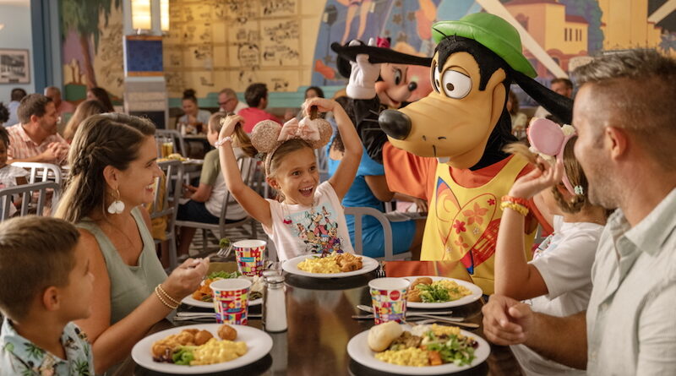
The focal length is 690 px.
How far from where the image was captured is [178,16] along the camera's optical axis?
33.3ft

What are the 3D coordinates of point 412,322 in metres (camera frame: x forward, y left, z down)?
(1.59, -0.17, 0.31)

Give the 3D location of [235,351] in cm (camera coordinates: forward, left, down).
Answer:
(136, 20, 32)

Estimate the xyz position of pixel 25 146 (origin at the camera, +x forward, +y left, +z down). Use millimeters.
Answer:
(5191, 2356, -312)

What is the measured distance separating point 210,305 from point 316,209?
35.4 inches

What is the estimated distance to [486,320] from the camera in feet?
4.96

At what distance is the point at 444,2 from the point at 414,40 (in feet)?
1.93

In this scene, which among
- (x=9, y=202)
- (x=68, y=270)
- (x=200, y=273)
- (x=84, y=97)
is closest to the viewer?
(x=68, y=270)

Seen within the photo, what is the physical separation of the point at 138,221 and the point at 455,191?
1079 millimetres

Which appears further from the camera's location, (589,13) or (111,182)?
(589,13)

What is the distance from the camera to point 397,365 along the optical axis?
1293mm

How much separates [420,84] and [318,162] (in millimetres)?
2413

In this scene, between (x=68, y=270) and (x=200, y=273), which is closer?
(x=68, y=270)

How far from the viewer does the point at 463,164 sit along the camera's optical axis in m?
2.41

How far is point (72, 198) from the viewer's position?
71.4 inches

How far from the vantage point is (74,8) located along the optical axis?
10672mm

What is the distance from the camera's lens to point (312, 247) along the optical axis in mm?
2471

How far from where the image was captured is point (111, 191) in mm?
1859

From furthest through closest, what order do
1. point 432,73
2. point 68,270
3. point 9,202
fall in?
1. point 9,202
2. point 432,73
3. point 68,270

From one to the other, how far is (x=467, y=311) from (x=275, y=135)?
3.58ft

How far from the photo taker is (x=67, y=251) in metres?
1.36

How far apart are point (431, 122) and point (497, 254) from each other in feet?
2.22

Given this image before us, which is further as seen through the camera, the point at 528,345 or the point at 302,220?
the point at 302,220
